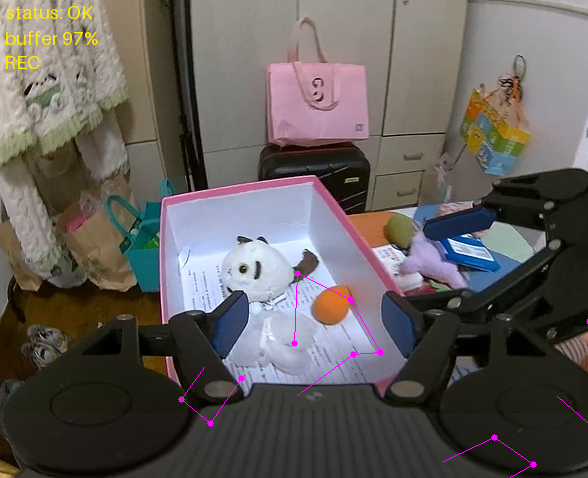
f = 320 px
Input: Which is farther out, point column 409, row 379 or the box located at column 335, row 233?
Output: box located at column 335, row 233
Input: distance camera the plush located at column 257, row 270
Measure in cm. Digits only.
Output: 35.2
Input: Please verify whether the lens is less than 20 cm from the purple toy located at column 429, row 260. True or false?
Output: False.
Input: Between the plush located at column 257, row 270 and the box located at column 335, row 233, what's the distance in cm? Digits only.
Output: 10.5
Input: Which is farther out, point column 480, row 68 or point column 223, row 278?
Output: point column 480, row 68
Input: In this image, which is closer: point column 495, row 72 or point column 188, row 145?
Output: point column 495, row 72
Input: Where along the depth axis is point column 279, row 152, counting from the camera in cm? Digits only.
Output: 100.6
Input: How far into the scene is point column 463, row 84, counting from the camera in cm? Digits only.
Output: 108.4
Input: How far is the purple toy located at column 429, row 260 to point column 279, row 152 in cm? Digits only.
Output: 71.9
